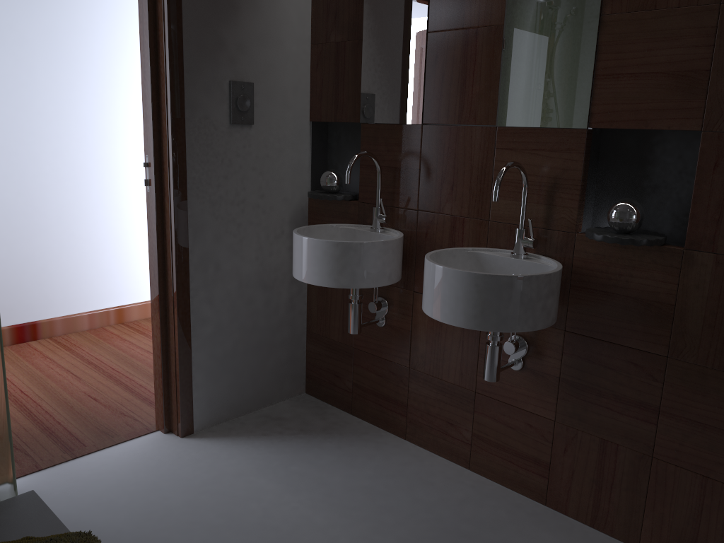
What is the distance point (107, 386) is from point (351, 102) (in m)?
1.77

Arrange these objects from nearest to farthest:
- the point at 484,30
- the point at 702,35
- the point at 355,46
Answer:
the point at 702,35
the point at 484,30
the point at 355,46

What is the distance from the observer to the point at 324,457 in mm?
2432

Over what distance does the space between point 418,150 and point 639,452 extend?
49.5 inches

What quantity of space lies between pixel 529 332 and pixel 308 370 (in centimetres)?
121

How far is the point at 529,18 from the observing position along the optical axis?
1955 millimetres

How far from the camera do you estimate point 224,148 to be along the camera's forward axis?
96.4 inches

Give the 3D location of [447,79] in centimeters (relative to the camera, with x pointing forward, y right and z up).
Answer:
(220, 30, 67)

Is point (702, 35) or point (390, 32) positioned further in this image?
point (390, 32)

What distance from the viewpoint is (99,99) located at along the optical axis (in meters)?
3.62

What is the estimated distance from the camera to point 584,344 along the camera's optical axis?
1981mm

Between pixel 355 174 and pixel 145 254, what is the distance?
1.87 m

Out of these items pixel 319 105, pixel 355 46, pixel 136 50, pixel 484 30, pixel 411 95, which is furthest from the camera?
pixel 136 50

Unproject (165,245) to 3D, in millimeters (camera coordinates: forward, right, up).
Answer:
(2413, -758, 99)

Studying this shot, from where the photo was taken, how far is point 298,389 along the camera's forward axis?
9.76 feet

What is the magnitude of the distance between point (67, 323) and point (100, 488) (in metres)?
1.79

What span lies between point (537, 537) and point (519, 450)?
30 centimetres

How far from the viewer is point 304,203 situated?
2.79m

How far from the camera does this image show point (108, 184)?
375 cm

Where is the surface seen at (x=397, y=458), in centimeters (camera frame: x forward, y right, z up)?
(244, 14, -73)

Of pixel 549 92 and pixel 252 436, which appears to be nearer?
pixel 549 92

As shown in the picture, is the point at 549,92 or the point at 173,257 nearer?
the point at 549,92

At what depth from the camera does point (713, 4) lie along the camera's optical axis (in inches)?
63.4
